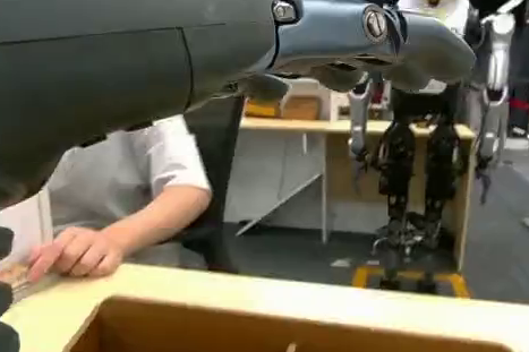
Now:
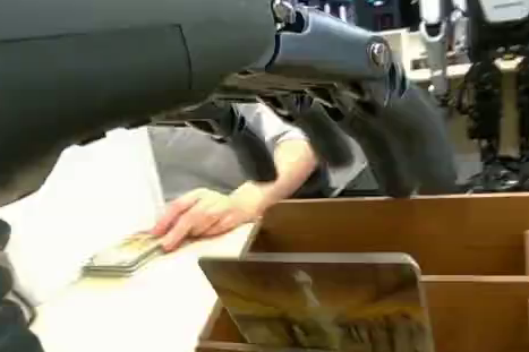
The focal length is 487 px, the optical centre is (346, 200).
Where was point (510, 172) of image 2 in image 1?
[415, 228]
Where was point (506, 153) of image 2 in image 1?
[414, 210]
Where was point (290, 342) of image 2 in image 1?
out of view
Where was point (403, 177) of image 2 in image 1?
moved
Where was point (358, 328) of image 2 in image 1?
out of view
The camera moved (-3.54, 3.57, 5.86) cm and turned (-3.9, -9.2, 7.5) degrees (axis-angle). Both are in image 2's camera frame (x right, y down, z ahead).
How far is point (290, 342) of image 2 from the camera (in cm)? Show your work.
Same point in image 1: out of view, so can't triangulate
Depth: about 12.1 cm
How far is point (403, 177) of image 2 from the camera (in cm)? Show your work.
Same point in image 1: it moved, so can't triangulate
Depth: about 14.7 cm
